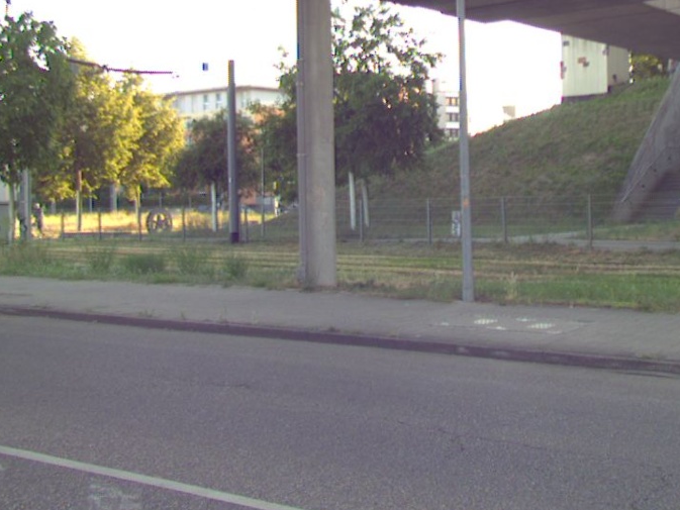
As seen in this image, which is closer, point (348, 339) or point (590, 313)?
point (348, 339)

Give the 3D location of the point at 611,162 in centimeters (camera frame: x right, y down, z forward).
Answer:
(1099, -368, 4058)

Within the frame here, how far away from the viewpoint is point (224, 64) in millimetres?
31722

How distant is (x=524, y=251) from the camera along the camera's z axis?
27.2 metres

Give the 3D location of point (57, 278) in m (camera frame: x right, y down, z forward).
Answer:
(-5.55, 0.42, 19.85)

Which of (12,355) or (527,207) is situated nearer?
(12,355)

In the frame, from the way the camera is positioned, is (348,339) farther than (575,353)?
Yes

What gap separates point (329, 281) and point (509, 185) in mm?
25483

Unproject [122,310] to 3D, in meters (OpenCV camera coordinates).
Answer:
(-3.14, 0.78, 14.66)

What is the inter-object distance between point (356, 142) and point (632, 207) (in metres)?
12.0

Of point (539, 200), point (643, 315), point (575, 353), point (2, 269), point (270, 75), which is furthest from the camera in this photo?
point (539, 200)

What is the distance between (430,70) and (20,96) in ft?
52.3

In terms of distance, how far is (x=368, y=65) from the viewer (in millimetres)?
35725

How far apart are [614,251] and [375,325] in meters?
14.8

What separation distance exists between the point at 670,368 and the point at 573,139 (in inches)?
1368

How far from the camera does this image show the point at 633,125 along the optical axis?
4182 cm

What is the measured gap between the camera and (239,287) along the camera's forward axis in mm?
17409

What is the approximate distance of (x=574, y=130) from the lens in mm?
43654

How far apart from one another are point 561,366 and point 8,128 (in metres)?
16.7

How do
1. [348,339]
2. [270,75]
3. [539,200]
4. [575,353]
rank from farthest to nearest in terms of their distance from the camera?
1. [539,200]
2. [270,75]
3. [348,339]
4. [575,353]

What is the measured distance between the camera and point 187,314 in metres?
13.8

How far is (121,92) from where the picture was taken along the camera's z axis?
199 feet

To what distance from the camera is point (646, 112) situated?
42.3 m
